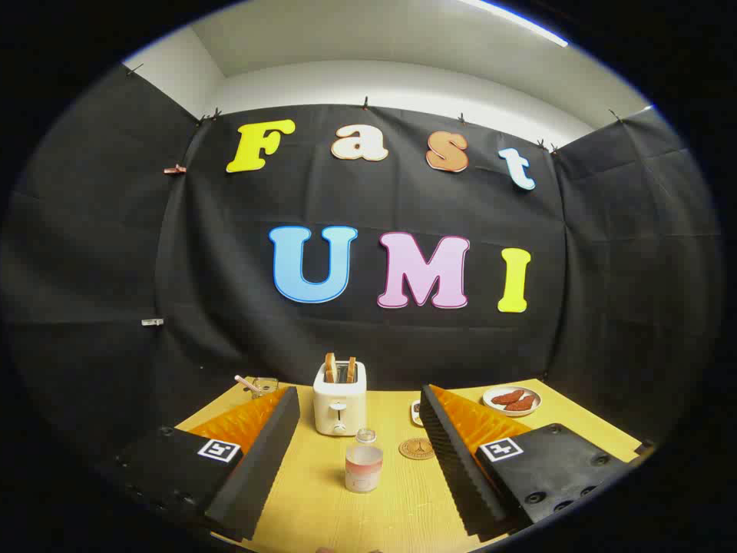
The surface at (262, 389) and the surface at (259, 191) are 31.0 inches apart.
The distance between the lens and the surface at (418, 293) is 35.3 inches.
The distance between the lens and the surface at (259, 191) is 33.5 inches.
From the look of it, the surface at (262, 389) is 23.1 inches from the camera.
From the look of it, the surface at (535, 347) is 37.9 inches from the camera.
The straight-line distance between the surface at (226, 127) and the surface at (520, 142) is 61.1 inches.
